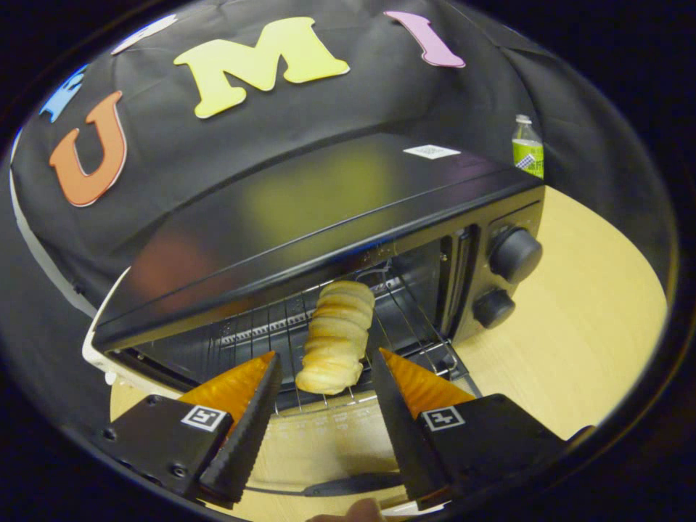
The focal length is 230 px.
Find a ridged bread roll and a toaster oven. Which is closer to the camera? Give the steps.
Ridged bread roll: at (334, 343), depth: about 14.3 cm
Toaster oven: at (324, 239), depth: about 9.0 cm
Compare the depths: 9.0 < 14.3
Closer: toaster oven
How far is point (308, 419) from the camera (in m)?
0.180
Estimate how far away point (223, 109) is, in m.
0.324
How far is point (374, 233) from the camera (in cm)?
8.3
